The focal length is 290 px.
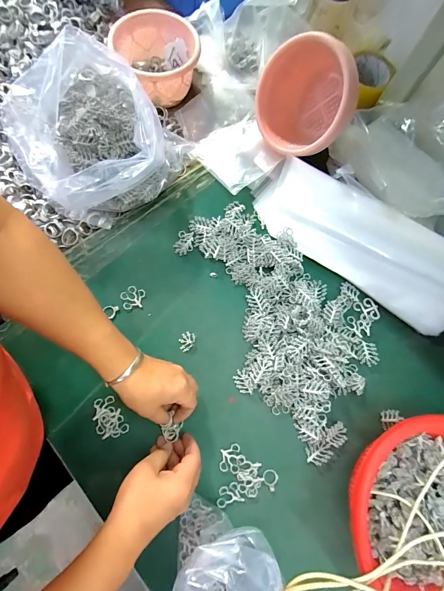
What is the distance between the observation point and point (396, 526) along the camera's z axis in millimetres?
369

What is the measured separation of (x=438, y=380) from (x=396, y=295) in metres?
0.146

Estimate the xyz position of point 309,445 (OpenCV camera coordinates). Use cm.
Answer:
(12.2, 20.9, 41.0)

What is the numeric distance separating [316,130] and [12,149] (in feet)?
1.675

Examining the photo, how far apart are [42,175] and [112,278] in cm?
16.2

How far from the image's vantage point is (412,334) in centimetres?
47.1

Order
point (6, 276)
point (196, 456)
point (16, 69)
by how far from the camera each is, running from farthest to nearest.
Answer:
point (16, 69)
point (196, 456)
point (6, 276)

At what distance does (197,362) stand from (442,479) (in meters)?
0.350

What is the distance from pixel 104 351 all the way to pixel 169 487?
0.159m

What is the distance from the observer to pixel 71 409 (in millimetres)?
402

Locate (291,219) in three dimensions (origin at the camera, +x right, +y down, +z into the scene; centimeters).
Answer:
(10.9, -12.0, 46.4)

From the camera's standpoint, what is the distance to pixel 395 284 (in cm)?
45.7

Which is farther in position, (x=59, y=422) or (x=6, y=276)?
(x=59, y=422)

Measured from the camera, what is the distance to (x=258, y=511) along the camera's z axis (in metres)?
0.379

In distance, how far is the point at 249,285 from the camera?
1.487 ft

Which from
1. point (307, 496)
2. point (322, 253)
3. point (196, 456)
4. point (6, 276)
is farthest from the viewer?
point (322, 253)

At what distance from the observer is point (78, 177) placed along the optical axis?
15.35 inches

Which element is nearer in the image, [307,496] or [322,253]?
[307,496]

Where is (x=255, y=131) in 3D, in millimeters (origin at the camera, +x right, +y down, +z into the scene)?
(59, -287, 517)

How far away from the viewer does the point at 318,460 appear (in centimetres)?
40.2

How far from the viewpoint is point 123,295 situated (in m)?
0.440

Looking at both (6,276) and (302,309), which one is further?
(302,309)

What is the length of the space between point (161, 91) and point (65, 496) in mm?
1189
